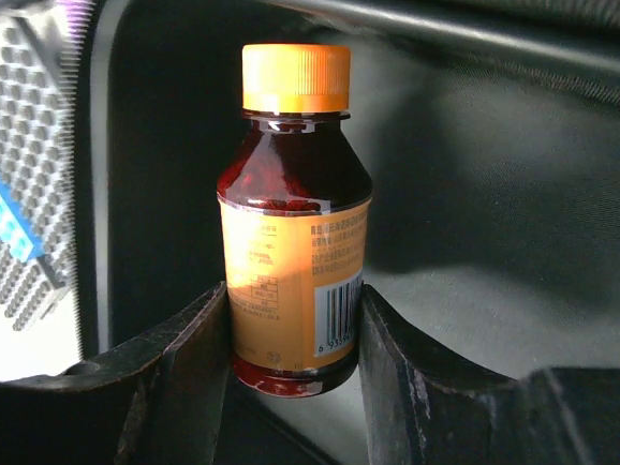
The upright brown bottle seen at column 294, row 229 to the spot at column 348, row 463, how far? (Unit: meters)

0.172

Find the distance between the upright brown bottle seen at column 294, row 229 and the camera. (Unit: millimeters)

107

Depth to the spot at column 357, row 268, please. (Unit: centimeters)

12.3

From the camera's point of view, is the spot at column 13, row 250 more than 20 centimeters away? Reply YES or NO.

YES

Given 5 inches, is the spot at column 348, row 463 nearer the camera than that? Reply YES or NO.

NO

